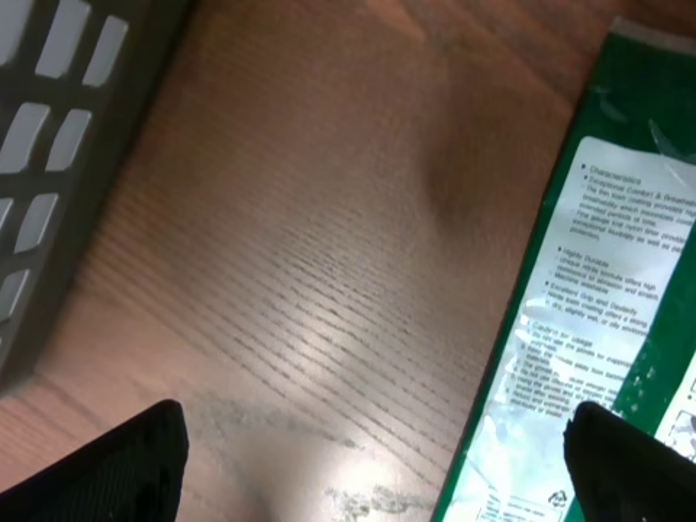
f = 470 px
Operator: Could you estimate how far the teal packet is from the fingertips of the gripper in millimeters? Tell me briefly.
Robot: Measured from the fingertips, the teal packet is 151 mm away.
